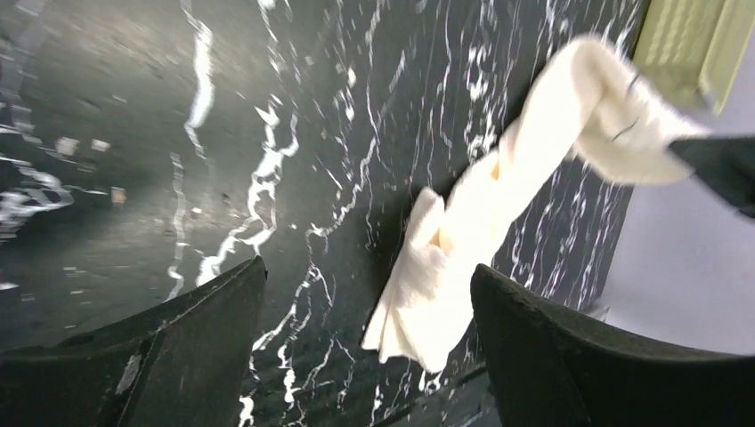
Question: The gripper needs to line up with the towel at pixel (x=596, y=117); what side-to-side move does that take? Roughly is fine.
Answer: right: 221 millimeters

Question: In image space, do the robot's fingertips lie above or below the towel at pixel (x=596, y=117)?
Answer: below

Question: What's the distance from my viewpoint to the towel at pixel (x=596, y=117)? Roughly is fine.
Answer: 374 millimeters

